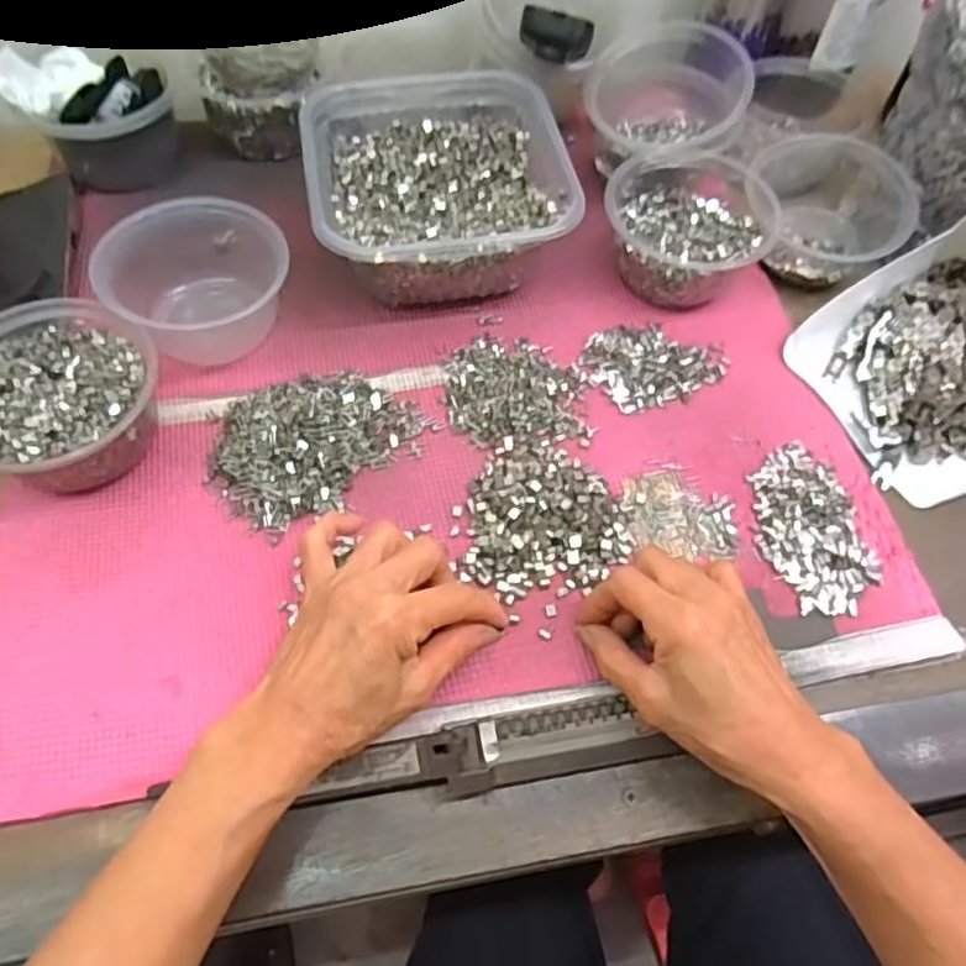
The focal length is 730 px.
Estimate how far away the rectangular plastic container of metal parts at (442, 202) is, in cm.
52.5
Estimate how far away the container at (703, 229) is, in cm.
52.5
